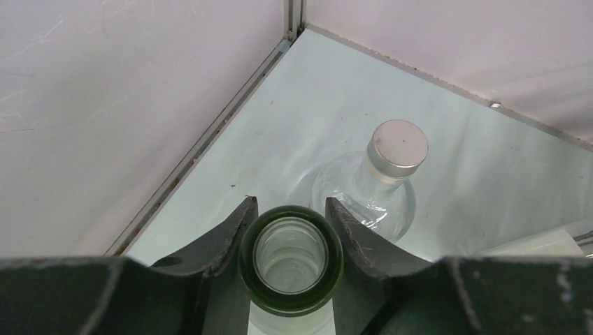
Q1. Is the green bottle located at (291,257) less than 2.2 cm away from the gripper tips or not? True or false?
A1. false

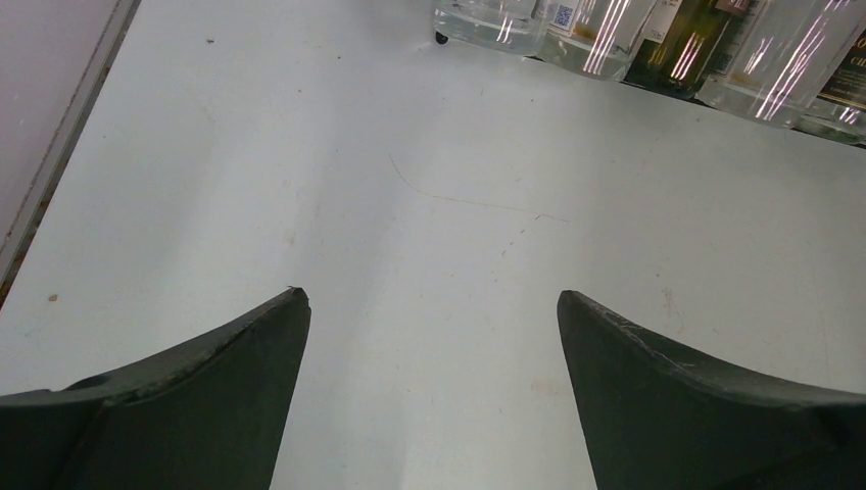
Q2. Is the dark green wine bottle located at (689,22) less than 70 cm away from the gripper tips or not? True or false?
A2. true

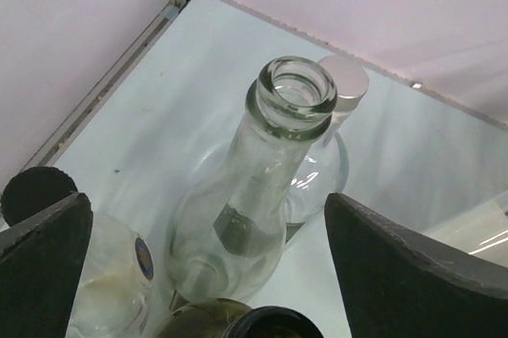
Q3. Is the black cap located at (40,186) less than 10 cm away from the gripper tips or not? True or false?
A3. true

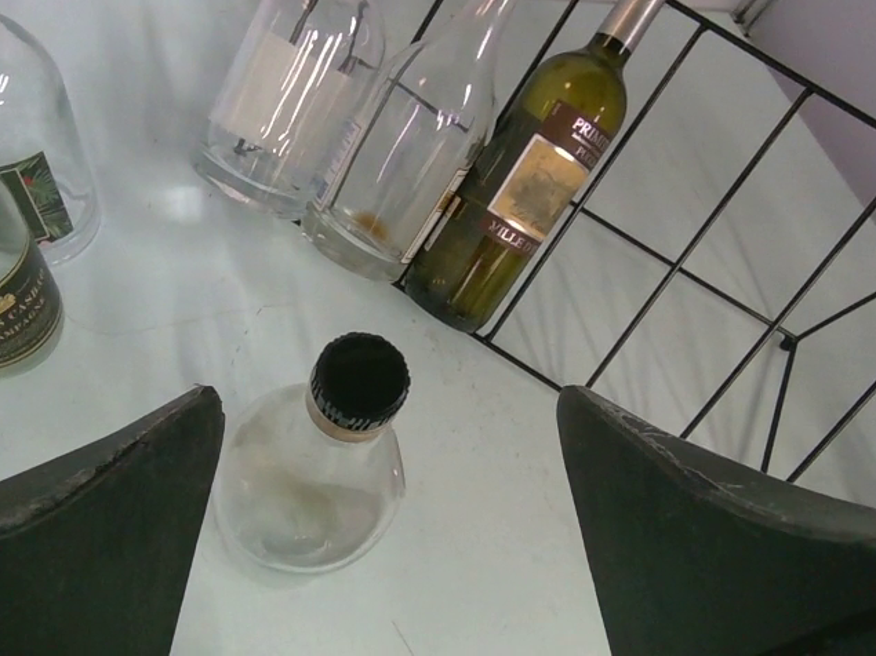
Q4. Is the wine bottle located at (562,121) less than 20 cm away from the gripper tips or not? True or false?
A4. false

